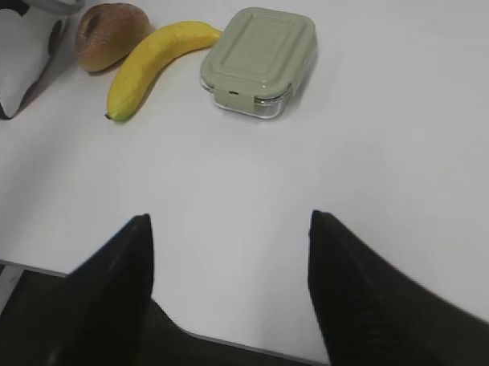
* **finger-to-banana at (x=152, y=65) gap:** 40.2 cm.
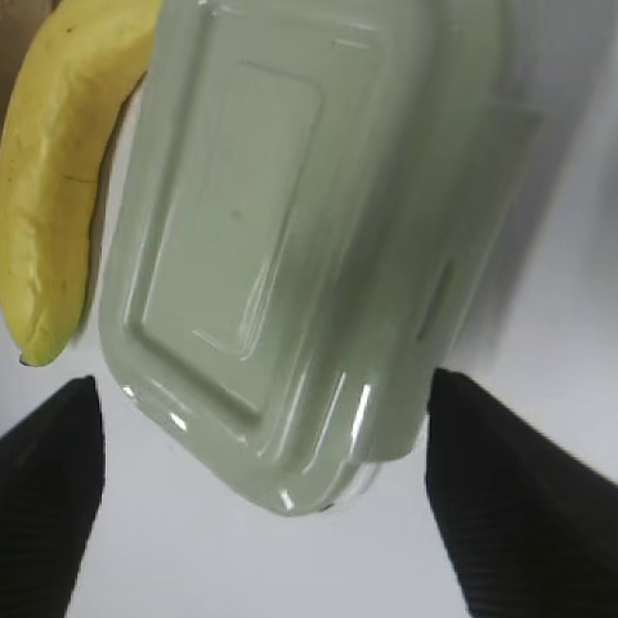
* **finger-to-lunch box at (x=292, y=232) gap:** 4.7 cm.
